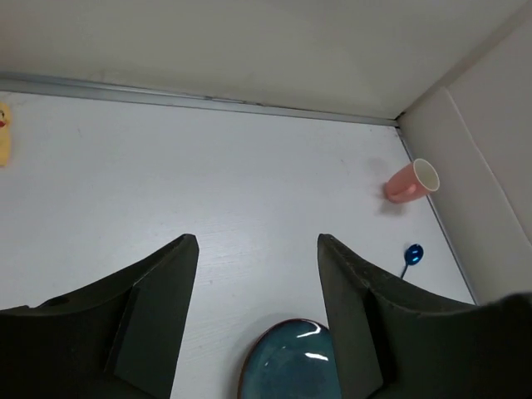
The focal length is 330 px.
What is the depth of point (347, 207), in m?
0.713
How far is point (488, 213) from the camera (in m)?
0.802
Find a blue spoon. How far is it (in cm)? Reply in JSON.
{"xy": [414, 253], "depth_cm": 72.9}
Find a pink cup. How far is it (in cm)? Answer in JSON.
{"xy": [416, 180], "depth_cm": 70.2}
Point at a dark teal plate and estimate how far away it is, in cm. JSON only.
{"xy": [291, 365], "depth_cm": 49.4}
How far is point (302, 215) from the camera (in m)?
0.641
